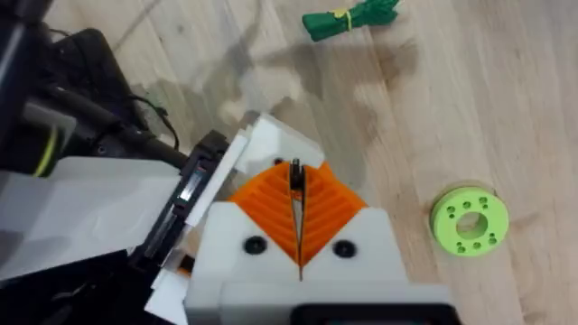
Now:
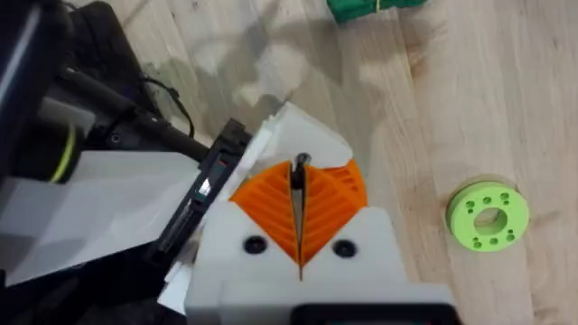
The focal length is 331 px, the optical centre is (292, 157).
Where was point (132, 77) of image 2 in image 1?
[121, 97]
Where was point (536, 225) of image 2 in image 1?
[517, 228]
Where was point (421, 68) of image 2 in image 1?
[395, 81]
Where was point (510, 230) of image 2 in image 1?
[492, 234]
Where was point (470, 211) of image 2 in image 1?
[451, 216]
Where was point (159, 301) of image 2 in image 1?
[146, 308]
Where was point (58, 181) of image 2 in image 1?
[41, 176]
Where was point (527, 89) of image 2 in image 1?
[496, 97]
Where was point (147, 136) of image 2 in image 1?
[132, 147]
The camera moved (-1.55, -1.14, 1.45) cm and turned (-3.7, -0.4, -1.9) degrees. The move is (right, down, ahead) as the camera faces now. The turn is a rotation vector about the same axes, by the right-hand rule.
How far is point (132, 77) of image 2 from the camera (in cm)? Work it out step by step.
In image 1: (121, 97)
Lens distortion: small
With the camera's turn undone = (121, 97) rotated by (3.7, 0.4, 1.9) degrees = (124, 69)
Parallax in x = 124 - 132 = -8 px, too small to triangulate
Depth ≈ 37.1 cm
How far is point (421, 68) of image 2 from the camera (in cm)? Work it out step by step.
In image 1: (395, 81)
Lens distortion: small
With the camera's turn undone = (395, 81) rotated by (3.7, 0.4, 1.9) degrees = (402, 62)
Parallax in x = 402 - 421 = -19 px
Pixels from centre = 402 - 292 = 110 px
Depth = (focal length × move right - pixels from centre × move ahead) / parallax = (331 × (-1.55) - 110 × 1.45) / (-19) = (-513.05 - 159.5) / (-19) = -672.55 / (-19) = 35.4 cm
